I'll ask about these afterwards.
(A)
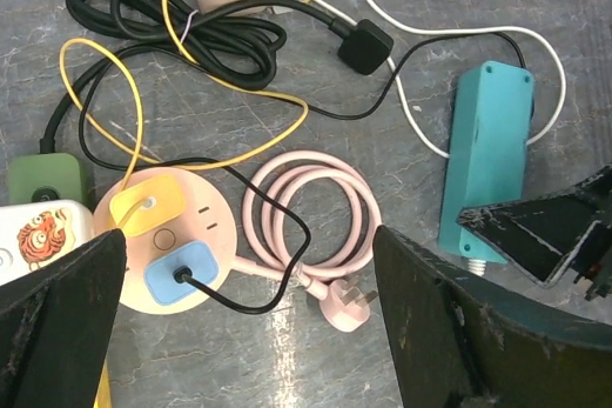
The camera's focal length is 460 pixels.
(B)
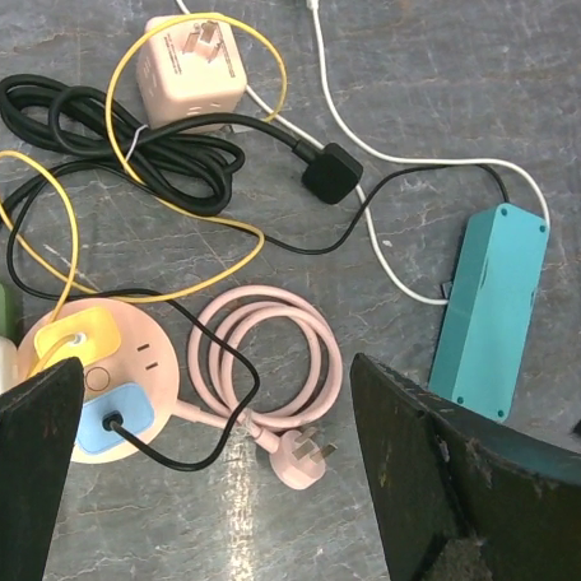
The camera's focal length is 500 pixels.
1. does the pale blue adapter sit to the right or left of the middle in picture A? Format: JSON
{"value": "right"}
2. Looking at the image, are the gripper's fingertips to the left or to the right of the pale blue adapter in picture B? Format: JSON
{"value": "left"}
